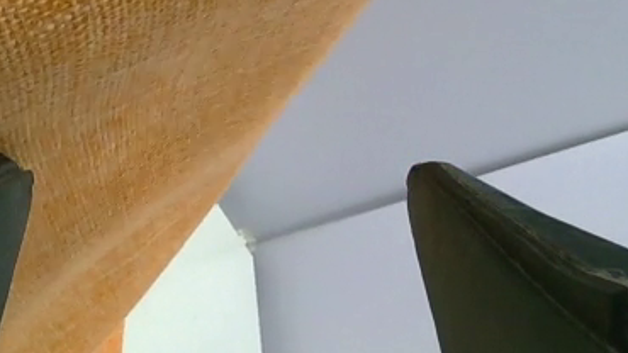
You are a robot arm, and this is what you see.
<question>Test item: indicate whether the cloth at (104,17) is located left or right of the gripper.</question>
<answer>left</answer>
<question>Compute the depth of the cloth in camera coordinates. Roughly is fine.</question>
<answer>approx. 4 inches</answer>
